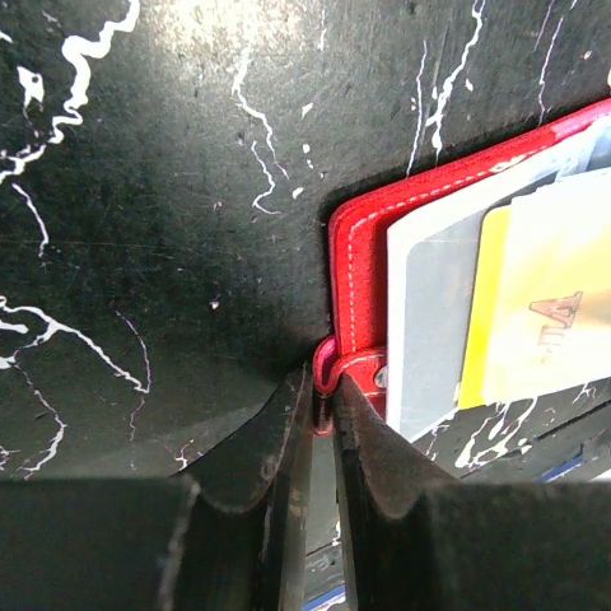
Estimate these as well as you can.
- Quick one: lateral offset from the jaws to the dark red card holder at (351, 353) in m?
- The lateral offset of the dark red card holder from the gripper fingertips is 0.008 m to the right.
